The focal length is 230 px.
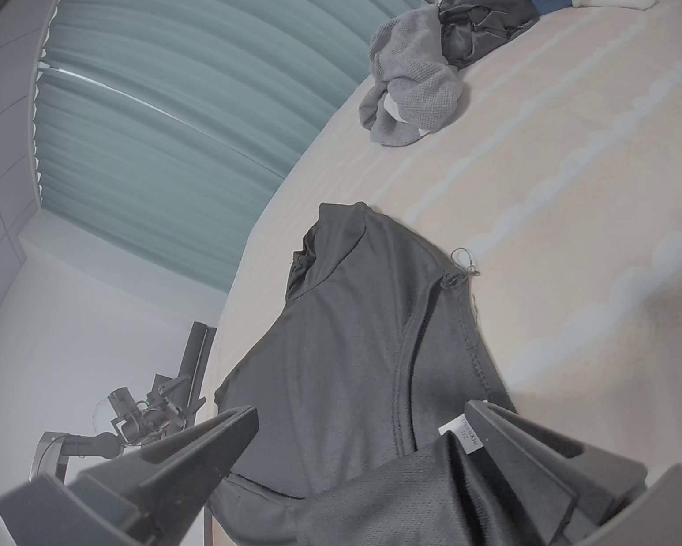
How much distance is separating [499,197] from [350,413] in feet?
0.63

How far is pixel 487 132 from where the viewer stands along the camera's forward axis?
0.16m

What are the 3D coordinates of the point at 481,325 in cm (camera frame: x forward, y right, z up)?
(11.2, 7.9, -2.9)

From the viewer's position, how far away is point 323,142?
2.720ft

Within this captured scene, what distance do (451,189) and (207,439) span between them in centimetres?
21.8

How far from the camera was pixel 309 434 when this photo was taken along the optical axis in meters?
0.18

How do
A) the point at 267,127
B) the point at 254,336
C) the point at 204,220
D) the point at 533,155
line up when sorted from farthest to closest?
the point at 204,220, the point at 267,127, the point at 254,336, the point at 533,155

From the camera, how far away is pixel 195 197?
165.9cm

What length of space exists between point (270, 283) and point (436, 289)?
1.426ft

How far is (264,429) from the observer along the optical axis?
24.9cm

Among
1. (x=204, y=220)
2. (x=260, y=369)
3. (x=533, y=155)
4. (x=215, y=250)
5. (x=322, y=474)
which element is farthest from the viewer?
(x=215, y=250)

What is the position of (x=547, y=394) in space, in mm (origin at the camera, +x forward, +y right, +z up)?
(69, 92, -52)

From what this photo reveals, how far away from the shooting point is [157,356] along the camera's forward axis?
174.1 centimetres

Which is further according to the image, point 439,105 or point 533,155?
point 439,105

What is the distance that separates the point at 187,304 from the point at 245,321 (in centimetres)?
204.0

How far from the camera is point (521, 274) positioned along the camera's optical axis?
104 millimetres

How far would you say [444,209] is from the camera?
173mm

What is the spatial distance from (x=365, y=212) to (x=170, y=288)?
2.54 metres

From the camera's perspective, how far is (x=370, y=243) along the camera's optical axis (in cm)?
22.9

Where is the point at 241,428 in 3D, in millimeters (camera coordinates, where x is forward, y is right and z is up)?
(74, -40, -60)

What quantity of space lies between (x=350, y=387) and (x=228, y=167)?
1770 millimetres

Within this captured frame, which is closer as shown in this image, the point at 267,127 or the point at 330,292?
the point at 330,292

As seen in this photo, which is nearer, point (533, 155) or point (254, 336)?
point (533, 155)
